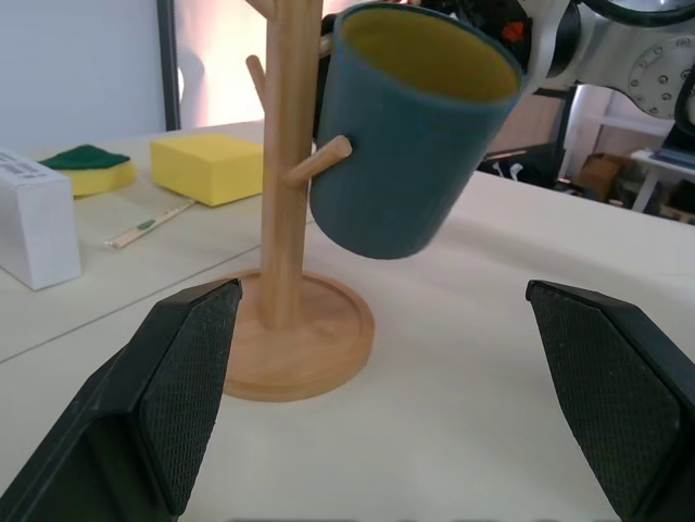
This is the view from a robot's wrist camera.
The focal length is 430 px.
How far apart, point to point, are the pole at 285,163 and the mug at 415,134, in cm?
Approximately 7.4 cm
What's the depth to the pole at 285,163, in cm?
Approximately 21.8 cm
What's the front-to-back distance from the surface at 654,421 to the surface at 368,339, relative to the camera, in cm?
Approximately 21.4 cm
